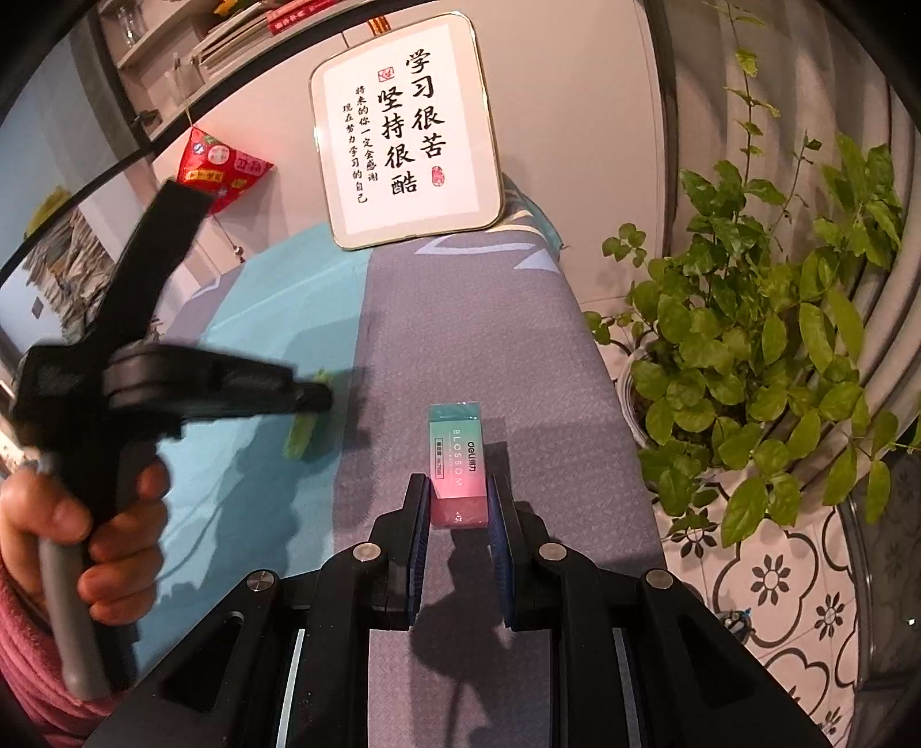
### Suppose a toy car drives from the green plant straight to the photo's left side. Does it have to cross the middle of the photo?
Yes.

### Which side of the frame should the arm head for if it wants to avoid the green plant: left or right?
Left.

